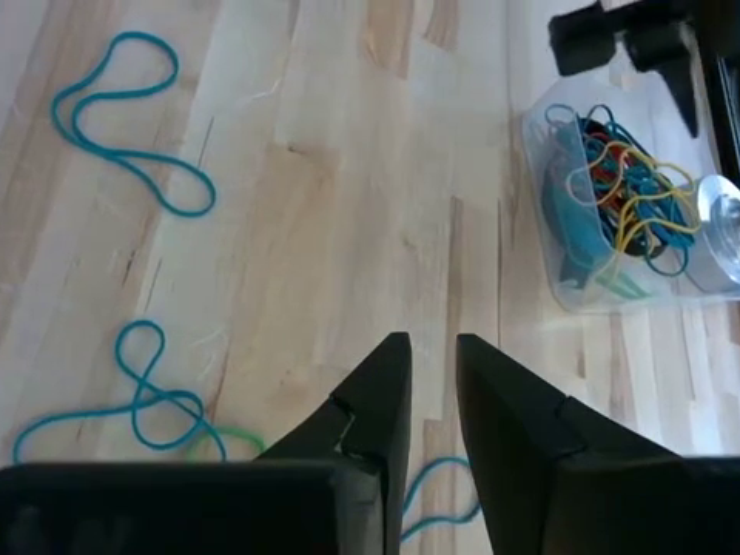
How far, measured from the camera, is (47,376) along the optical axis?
215 millimetres

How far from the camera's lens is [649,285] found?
15.54 inches

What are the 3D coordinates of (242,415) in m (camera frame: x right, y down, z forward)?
(-0.061, 0.067, 0.247)

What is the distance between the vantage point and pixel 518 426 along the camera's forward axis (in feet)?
0.23

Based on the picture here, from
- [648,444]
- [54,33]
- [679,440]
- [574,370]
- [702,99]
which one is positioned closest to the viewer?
[648,444]

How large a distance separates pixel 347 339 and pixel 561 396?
0.21 m

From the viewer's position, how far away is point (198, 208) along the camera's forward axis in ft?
0.87

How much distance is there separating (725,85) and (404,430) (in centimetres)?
76.1

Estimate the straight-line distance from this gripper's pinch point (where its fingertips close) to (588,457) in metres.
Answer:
0.05

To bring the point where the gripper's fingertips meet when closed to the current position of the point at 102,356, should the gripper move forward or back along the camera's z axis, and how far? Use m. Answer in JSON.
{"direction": "forward", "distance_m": 0.118}

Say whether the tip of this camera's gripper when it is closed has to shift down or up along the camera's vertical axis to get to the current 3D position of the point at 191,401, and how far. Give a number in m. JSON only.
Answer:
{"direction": "down", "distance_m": 0.040}

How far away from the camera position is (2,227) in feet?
0.73

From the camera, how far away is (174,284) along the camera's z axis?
0.25m

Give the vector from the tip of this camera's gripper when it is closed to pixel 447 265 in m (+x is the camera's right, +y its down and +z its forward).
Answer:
(0.036, -0.026, 0.227)

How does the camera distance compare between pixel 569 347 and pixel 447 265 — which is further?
pixel 569 347

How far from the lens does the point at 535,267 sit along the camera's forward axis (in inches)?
14.84

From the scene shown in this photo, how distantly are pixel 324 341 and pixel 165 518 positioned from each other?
24.4 cm

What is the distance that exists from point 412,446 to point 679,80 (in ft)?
0.87

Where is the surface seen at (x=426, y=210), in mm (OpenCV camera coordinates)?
(39, -46, 340)

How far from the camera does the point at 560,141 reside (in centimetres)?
39.4

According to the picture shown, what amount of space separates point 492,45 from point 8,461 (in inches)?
17.03

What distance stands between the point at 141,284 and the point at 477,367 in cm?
19.9

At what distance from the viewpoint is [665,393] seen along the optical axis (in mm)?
413

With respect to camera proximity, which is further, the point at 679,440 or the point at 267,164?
the point at 679,440

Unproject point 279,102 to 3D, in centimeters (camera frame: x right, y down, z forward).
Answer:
(-5.4, -10.6, 30.7)

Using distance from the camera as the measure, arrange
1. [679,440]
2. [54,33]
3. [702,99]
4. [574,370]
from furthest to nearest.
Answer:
1. [702,99]
2. [679,440]
3. [574,370]
4. [54,33]

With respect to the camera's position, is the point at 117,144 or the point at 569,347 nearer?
the point at 117,144
